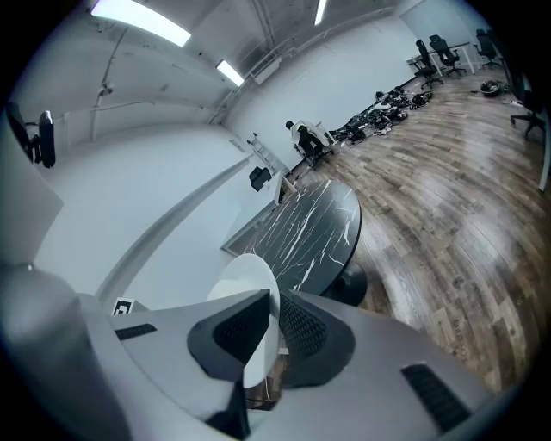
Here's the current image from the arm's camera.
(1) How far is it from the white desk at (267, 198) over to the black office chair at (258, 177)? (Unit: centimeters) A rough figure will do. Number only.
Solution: 144
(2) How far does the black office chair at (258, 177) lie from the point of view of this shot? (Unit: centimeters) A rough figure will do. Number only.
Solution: 252
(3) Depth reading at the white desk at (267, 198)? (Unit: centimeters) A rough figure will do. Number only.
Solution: 128
